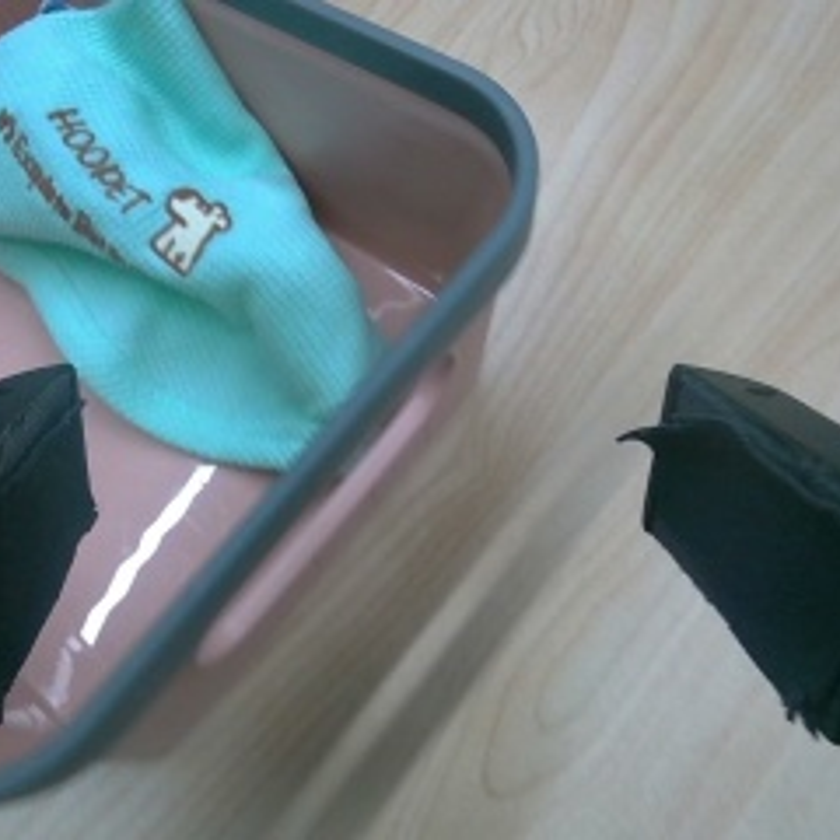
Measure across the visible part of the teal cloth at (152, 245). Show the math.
Physical span ≈ 9.2 cm
Edge pixels: (42, 318), (283, 161)
Span in pixels = √((283 − 42)² + (318 − 161)²) = 288 px
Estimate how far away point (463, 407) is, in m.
0.239
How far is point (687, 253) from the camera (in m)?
0.249
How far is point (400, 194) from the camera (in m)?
0.226
